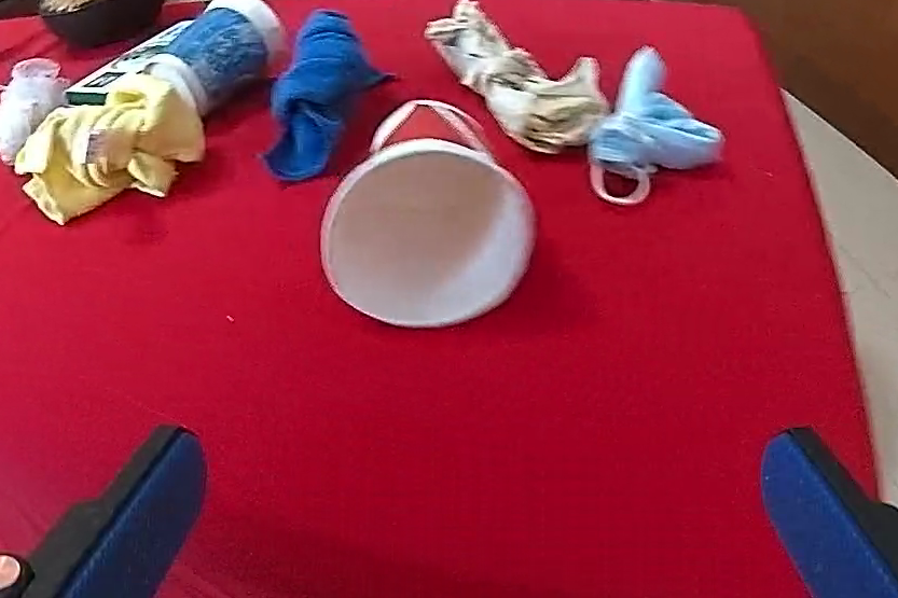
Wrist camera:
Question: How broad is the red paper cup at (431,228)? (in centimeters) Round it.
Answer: 7 cm, roughly.

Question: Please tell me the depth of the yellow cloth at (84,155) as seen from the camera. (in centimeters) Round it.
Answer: I'd estimate 30 cm.

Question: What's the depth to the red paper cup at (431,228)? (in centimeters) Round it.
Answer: That's 23 cm.

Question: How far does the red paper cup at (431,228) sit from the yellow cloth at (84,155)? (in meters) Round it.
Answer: Estimated: 0.21 m.

